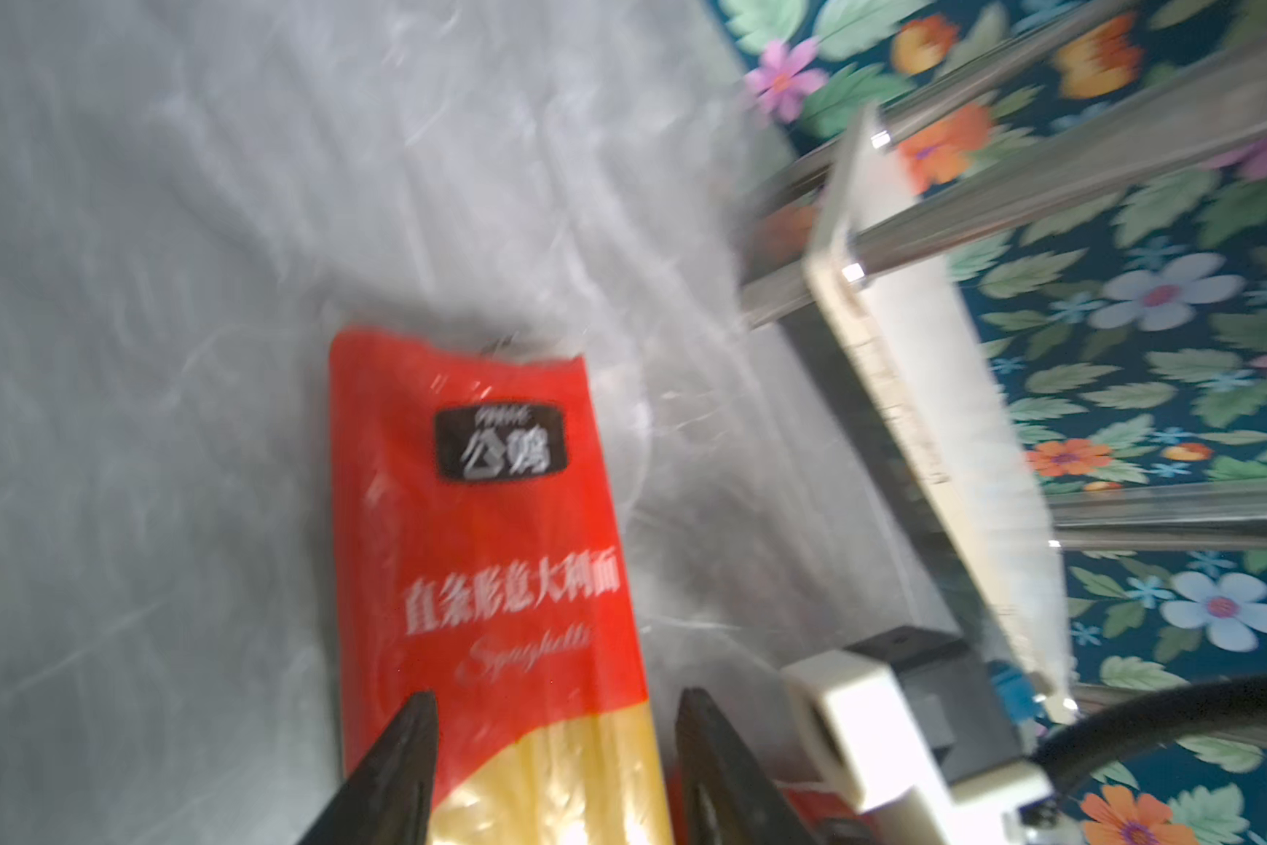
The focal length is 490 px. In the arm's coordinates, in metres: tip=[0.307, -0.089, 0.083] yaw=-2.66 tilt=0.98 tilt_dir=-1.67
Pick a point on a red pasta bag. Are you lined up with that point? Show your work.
Red pasta bag: at (486, 611)
Going straight down, the gripper lands at: (465, 685)
Offset right in the picture ≈ 0.004 m
Offset up in the picture ≈ 0.017 m
Picture right, in the arm's axes = (cos(yaw), sin(yaw)) = (cos(-2.66), sin(-2.66)) = (-0.886, -0.463)
Picture up, in the arm's axes = (-sin(yaw), cos(yaw)) = (0.463, -0.886)
Move = offset right × picture right + offset up × picture up = 0.004 × (-0.886, -0.463) + 0.017 × (0.463, -0.886) = (0.004, -0.017) m
Goal = tip + move = (0.307, -0.089) + (0.004, -0.017) = (0.311, -0.106) m
Length of the move = √(0.004² + (-0.017)²) = 0.017 m
Lined up (within 0.02 m)? 0.017 < 0.02, so yes
